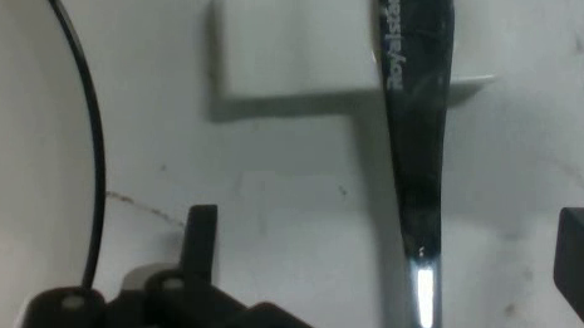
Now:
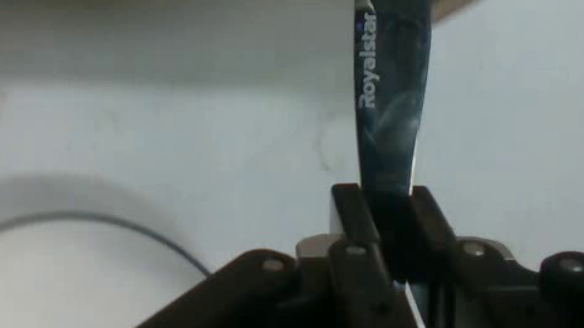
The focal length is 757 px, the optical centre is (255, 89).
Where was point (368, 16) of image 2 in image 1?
moved
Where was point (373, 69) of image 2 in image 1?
moved
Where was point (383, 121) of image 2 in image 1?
moved
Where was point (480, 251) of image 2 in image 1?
on the gripper
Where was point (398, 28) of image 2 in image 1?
moved
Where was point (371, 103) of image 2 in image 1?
moved
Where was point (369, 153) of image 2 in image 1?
moved
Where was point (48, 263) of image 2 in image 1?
out of view
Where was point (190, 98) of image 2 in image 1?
out of view
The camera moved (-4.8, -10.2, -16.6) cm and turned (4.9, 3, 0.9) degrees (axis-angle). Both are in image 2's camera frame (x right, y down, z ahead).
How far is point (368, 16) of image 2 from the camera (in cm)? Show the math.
Same point in image 1: it moved, so can't triangulate
Depth ≈ 17.2 cm
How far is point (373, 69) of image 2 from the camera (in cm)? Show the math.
Same point in image 1: it moved, so can't triangulate
Depth ≈ 17.2 cm
